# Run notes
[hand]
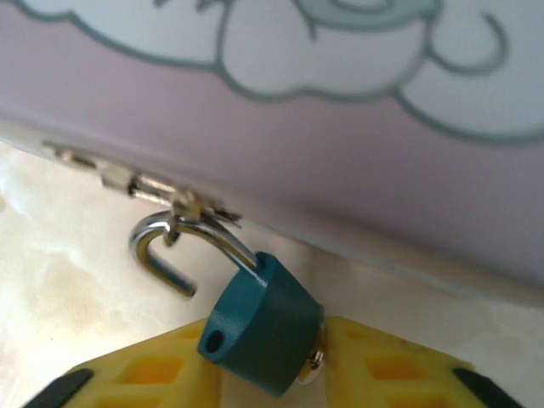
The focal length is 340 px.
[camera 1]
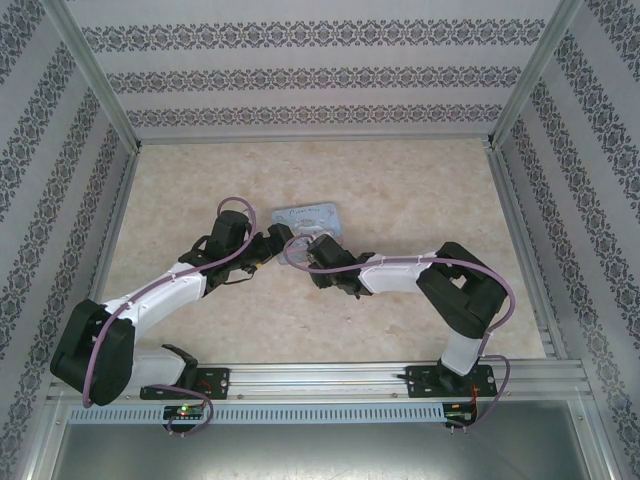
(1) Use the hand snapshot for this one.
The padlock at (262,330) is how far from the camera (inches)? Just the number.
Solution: 2.8
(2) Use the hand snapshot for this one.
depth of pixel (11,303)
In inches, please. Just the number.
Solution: 4.0
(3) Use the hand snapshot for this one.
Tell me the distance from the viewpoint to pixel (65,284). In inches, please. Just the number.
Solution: 4.0
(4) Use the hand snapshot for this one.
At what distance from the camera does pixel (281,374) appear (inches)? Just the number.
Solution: 3.0
